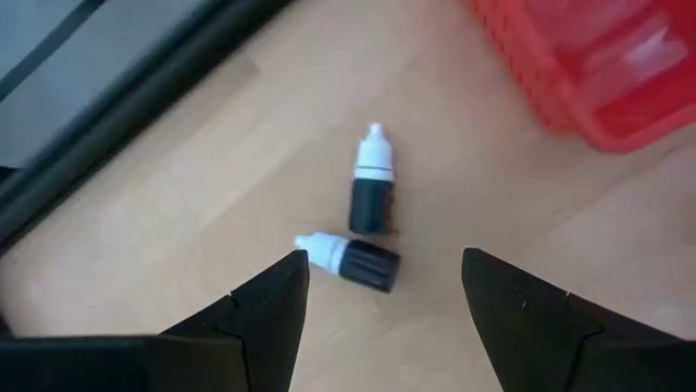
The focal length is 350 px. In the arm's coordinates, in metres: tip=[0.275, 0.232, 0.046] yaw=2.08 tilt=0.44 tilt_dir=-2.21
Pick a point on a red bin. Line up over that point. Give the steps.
Red bin: pixel (587, 59)
Going straight down, the gripper lands at: (393, 250)
Gap right in the picture ≈ 0.079 m
Gap up in the picture ≈ 0.077 m
Picture right, in the arm's axes = (cos(yaw), sin(yaw)) = (cos(2.08), sin(2.08)) = (-0.487, 0.873)
Picture up, in the arm's axes = (-sin(yaw), cos(yaw)) = (-0.873, -0.487)
Move = gap right * picture right + gap up * picture up = 0.079 * (-0.487, 0.873) + 0.077 * (-0.873, -0.487) = (-0.106, 0.031) m
New position = tip + move = (0.275, 0.232) + (-0.106, 0.031) = (0.169, 0.263) m
Length of the move = sqrt((-0.106)^2 + 0.031^2) = 0.110 m
Already lined up (within 0.02 m)? 0.110 >= 0.02, so no
